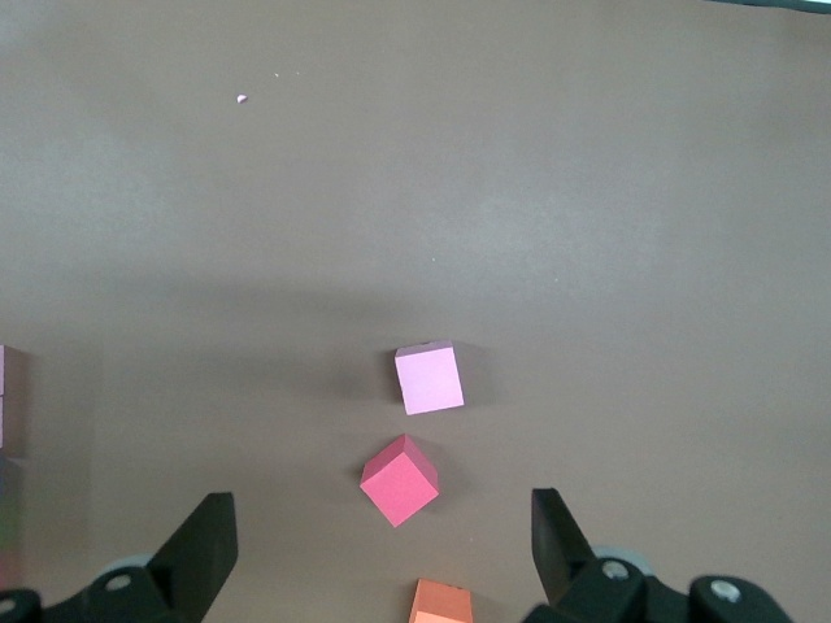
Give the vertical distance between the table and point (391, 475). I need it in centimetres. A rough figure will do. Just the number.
6

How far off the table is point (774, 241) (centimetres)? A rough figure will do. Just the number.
0

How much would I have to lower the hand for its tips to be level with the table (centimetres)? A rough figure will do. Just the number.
40

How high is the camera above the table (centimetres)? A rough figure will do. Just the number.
55

